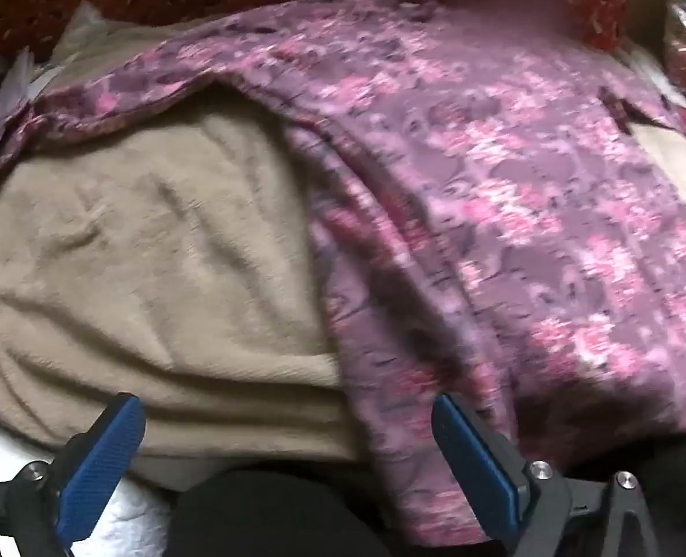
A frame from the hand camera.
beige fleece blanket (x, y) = column 144, row 262
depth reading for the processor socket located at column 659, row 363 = can't see any processor socket
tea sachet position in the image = tea sachet not found
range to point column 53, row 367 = 151 mm
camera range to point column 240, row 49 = 270 mm
